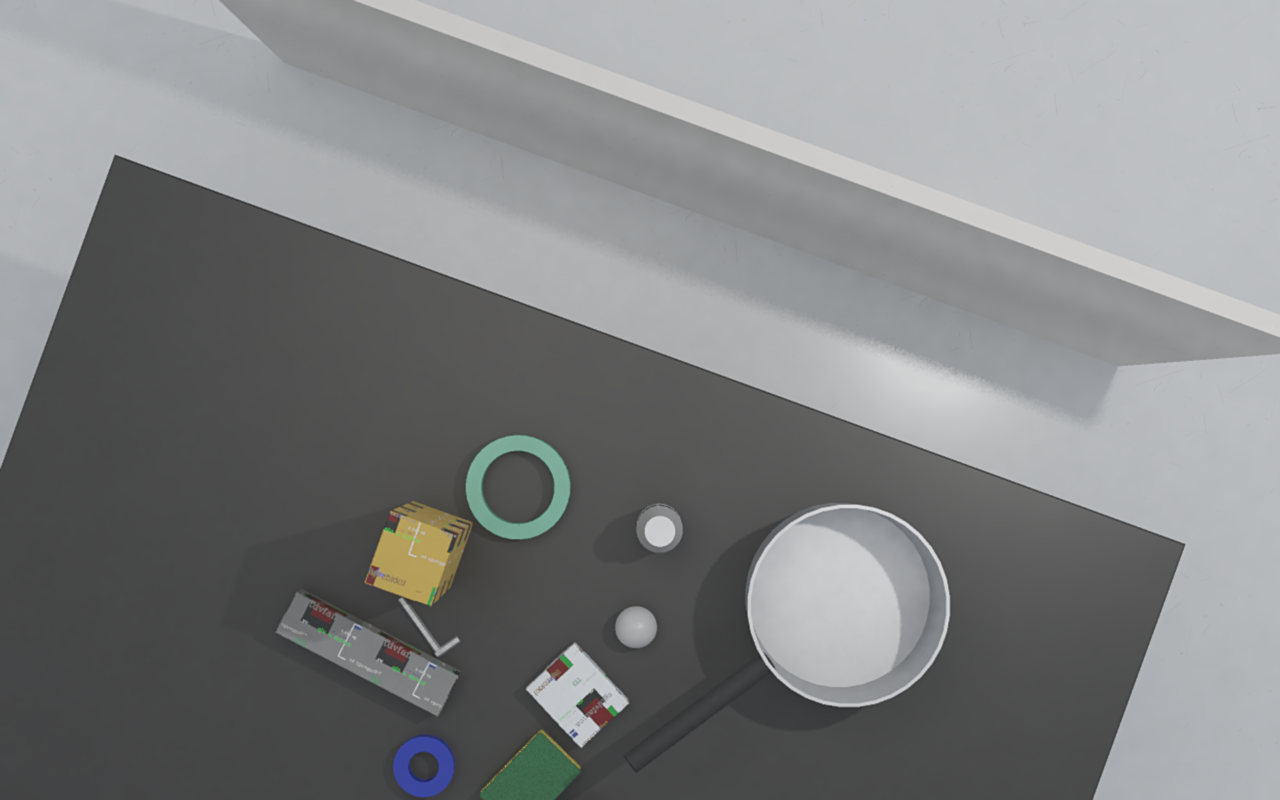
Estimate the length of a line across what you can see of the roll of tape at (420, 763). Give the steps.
Actual size ≈ 6.1 cm
Edge pixels: (397, 752), (450, 778)
Apparent size = √((450 − 397)² + (778 − 752)²) = 59 px
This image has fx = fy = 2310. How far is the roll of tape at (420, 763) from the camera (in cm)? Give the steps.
Distance = focal length × actual size ÷ apparent size = 2310 × 6.1 ÷ 59 = 238.8 cm
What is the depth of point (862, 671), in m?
2.394
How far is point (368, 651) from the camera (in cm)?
235.9
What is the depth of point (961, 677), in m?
2.398
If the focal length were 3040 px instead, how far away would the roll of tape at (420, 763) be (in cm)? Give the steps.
Distance = focal length × actual size ÷ apparent size = 3040 × 6.1 ÷ 59 = 314.3 cm
